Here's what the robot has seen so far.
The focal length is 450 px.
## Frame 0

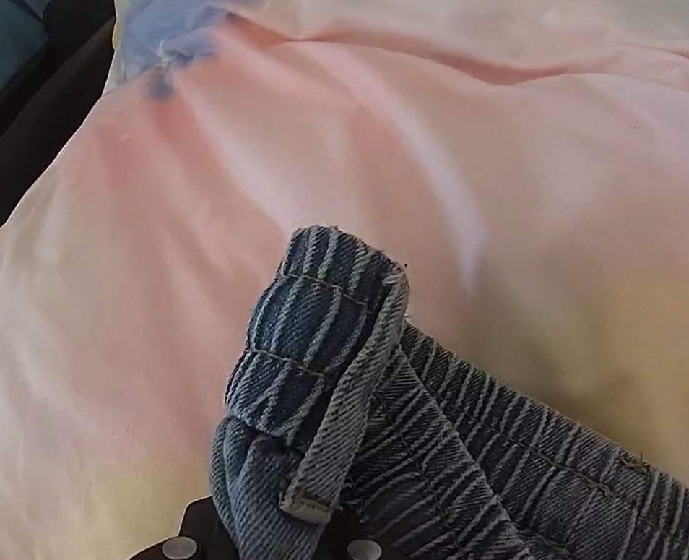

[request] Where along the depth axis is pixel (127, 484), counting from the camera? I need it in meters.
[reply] I'd estimate 0.139 m.
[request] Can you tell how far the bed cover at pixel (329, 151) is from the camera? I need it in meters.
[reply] Close to 0.182 m.
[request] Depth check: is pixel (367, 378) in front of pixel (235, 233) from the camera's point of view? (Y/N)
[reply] Y
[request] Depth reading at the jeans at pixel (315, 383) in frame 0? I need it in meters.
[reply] Somewhere near 0.088 m.
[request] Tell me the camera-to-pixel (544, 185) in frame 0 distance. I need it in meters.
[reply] Depth: 0.146 m.
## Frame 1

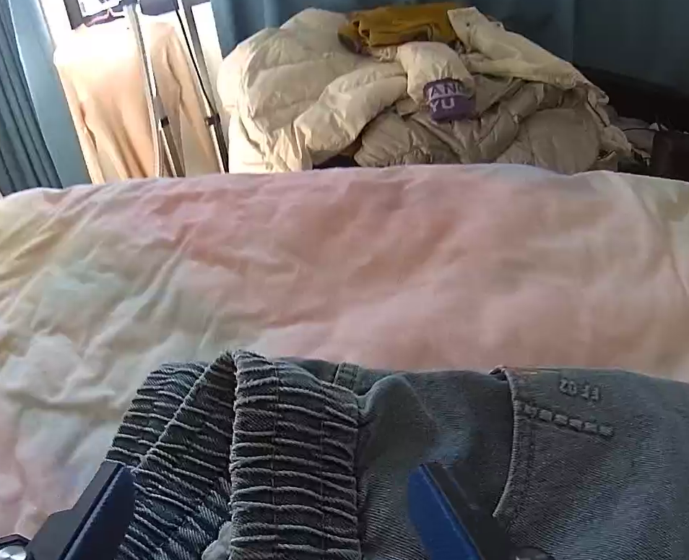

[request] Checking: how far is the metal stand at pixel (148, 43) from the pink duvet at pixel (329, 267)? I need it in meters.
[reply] Somewhere around 1.143 m.
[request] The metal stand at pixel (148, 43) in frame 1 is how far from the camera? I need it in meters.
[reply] It's about 1.074 m away.
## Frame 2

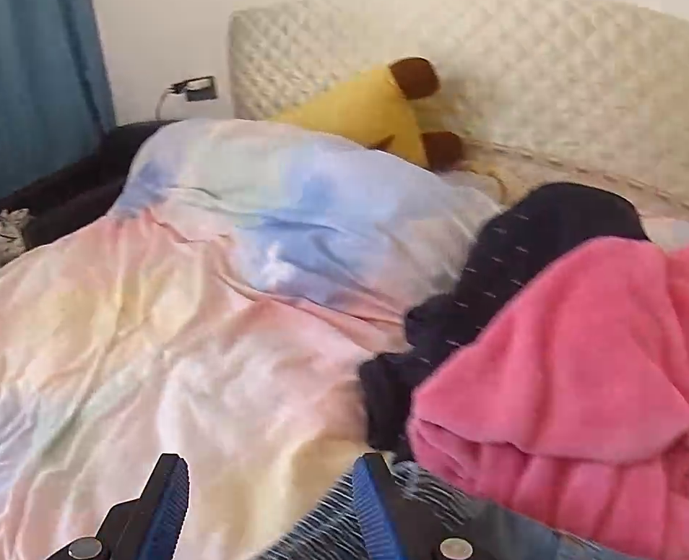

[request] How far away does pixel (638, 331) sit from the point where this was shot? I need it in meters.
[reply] Around 0.282 m.
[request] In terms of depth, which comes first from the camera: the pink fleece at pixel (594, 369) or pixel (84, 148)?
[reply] It looks like the pink fleece at pixel (594, 369) is nearer.
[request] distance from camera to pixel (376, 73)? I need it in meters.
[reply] Roughly 0.789 m from the viewpoint.
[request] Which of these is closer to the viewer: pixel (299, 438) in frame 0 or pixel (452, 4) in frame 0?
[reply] Pixel (299, 438) in frame 0 is the nearer one.
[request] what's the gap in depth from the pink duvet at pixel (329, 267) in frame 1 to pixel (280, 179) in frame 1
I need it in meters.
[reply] My estimate is 0.089 m.
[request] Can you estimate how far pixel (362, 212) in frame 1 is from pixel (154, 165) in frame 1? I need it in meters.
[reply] 1.080 m
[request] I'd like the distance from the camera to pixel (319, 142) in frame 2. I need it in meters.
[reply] Estimated at 0.615 m.
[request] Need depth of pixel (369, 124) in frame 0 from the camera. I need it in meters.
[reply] The camera is 0.183 m from pixel (369, 124) in frame 0.
